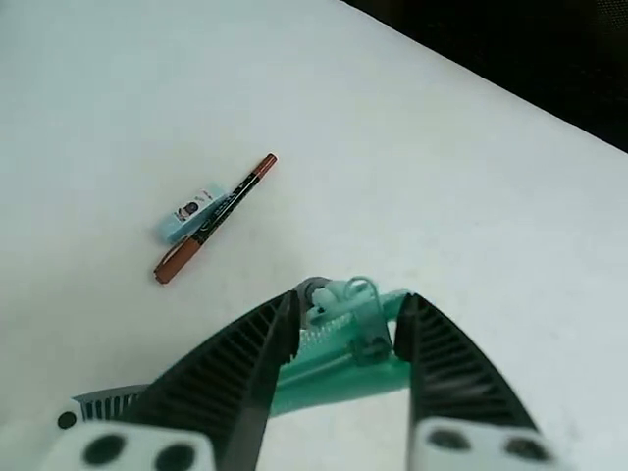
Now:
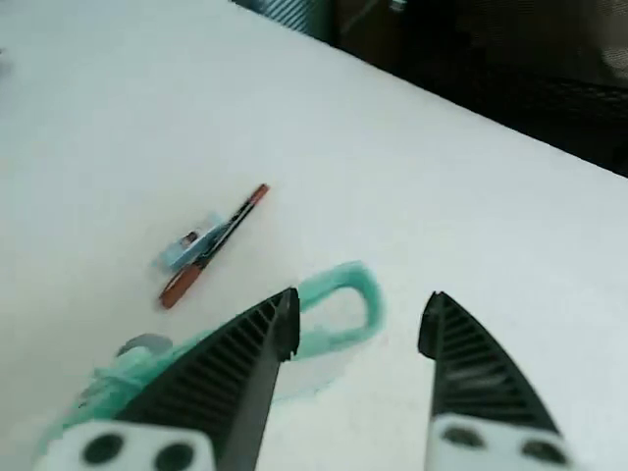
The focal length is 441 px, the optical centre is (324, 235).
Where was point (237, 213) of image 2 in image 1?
[242, 185]
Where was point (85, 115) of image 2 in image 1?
[78, 65]
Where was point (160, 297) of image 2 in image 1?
[155, 272]
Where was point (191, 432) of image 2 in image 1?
on the gripper
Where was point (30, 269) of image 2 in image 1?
[17, 233]
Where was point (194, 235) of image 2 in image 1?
[194, 206]
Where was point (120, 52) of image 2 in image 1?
out of view
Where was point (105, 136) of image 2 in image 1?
[99, 90]
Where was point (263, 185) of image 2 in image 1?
[270, 156]
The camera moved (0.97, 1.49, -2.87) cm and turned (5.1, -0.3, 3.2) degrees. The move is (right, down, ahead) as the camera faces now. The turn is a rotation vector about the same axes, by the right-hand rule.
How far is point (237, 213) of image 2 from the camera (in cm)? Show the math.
Match in image 1: (242, 185)
Lens distortion: small
With the camera's turn undone = (242, 185) rotated by (-5.1, 0.3, -3.2) degrees = (243, 229)
Disparity in y = 229 - 213 = 16 px
Pixels from centre = 229 - 235 = -6 px
Depth = (focal length * move down - pixels from centre * move ahead) / disparity = (441 * 1.49 - (-6) * (-2.87)) / 16 = (657.09 - 17.22) / 16 = 639.87 / 16 = 40.0 cm
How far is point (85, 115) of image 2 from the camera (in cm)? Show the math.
Match in image 1: (78, 65)
Lens distortion: small
With the camera's turn undone = (78, 65) rotated by (-5.1, 0.3, -3.2) degrees = (80, 122)
Disparity in y = 122 - 115 = 7 px, too small to triangulate
Depth: about 47.7 cm
